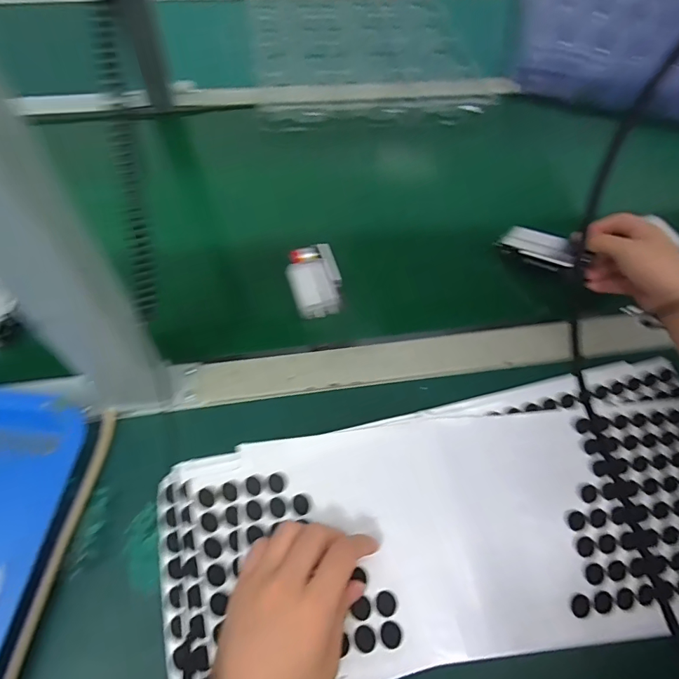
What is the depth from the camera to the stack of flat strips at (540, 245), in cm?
44.8
